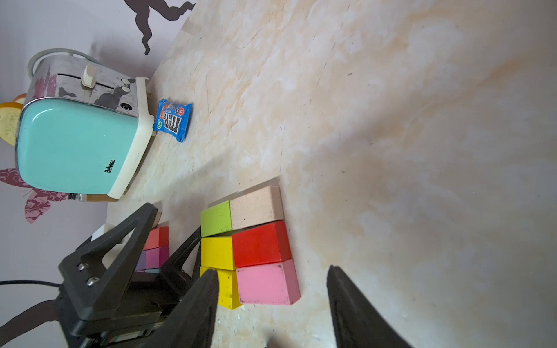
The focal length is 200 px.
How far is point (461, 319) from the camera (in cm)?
10.2
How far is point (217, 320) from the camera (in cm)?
22.5
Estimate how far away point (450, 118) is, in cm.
11.6
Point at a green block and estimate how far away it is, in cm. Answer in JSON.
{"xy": [215, 216], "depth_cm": 23.2}
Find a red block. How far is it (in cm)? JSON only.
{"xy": [260, 245], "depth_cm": 18.0}
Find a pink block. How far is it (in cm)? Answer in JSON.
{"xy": [267, 283], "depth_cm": 16.8}
